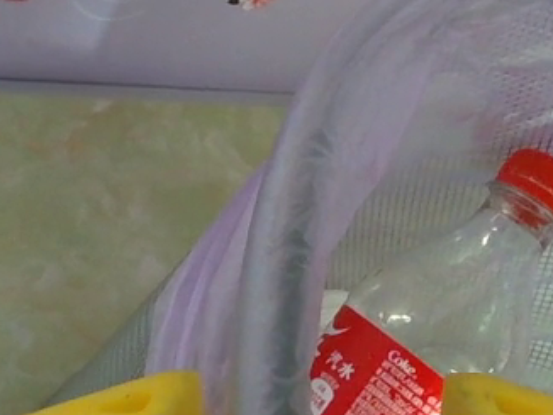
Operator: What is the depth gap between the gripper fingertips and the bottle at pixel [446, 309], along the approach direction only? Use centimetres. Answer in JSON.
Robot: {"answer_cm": 10.1}
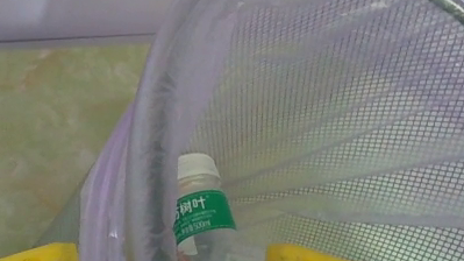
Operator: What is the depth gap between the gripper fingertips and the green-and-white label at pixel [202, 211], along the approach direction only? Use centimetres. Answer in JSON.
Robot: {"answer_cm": 16.0}
